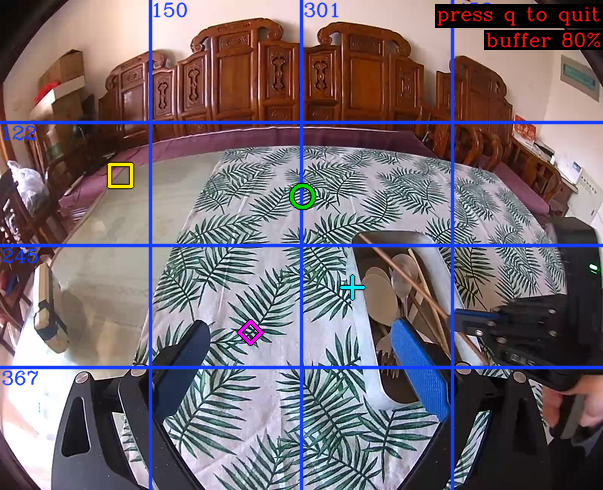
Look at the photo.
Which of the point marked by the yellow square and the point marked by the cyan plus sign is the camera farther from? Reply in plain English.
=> The point marked by the yellow square, I'd say.
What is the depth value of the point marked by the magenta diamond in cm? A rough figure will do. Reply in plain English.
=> Roughly 25 cm from the viewpoint.
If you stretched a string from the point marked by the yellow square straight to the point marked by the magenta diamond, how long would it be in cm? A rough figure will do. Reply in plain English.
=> Roughly 72 cm in a straight line.
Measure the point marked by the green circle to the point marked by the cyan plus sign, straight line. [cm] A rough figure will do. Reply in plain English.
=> Looks like 24 cm.
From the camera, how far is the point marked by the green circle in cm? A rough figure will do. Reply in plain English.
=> It's 43 cm away.
